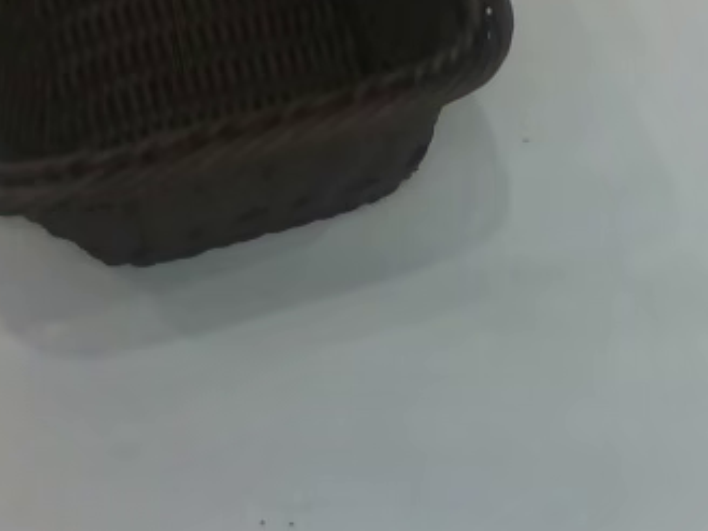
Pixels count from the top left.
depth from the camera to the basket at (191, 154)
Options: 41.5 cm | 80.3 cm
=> 41.5 cm
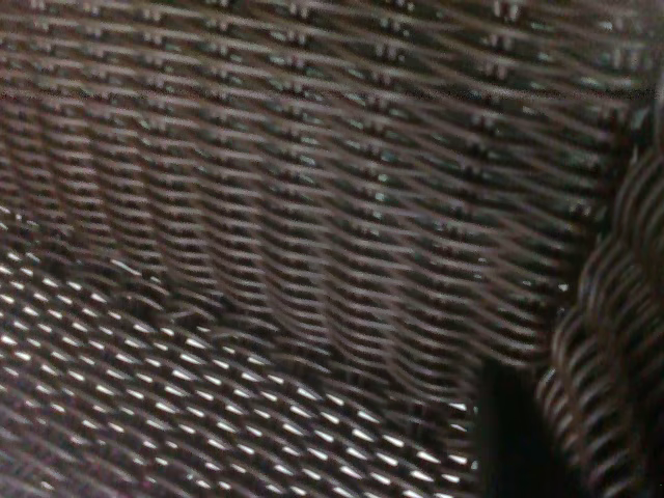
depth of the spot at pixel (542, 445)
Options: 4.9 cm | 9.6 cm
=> 9.6 cm
